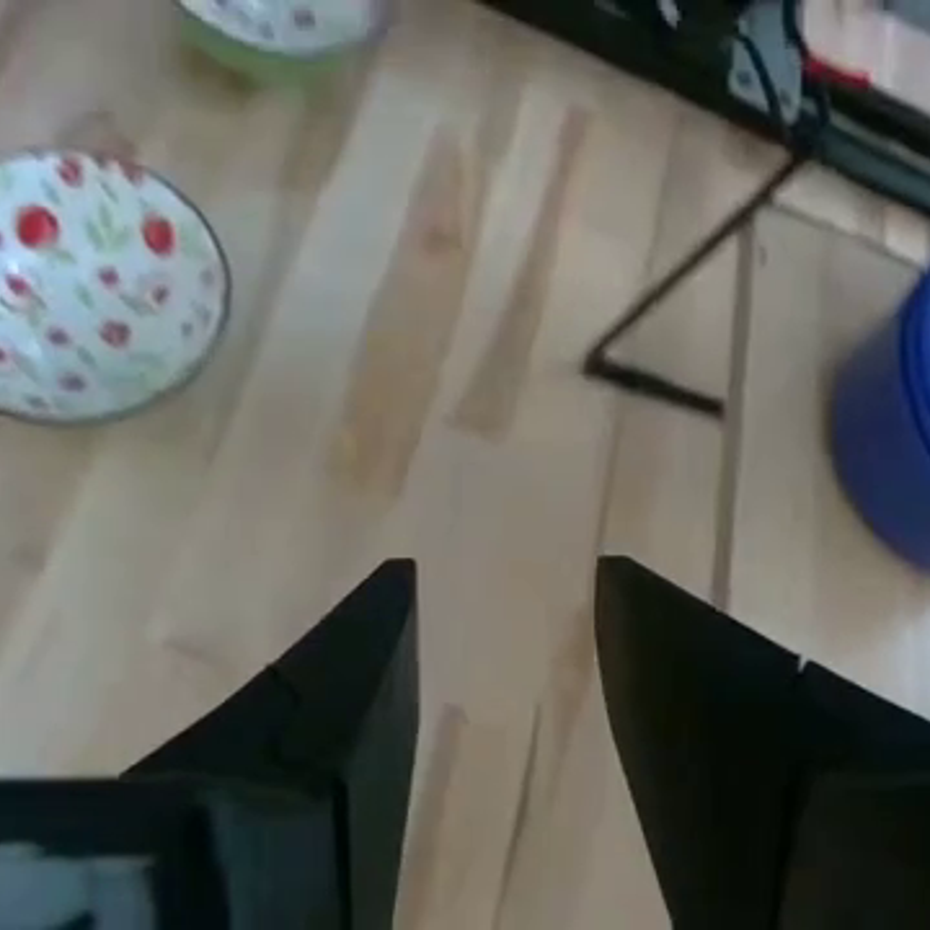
Question: Is the speckled bowl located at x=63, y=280 positioned less than 80 cm from the arm's fingertips? Return JSON.
Answer: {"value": true}

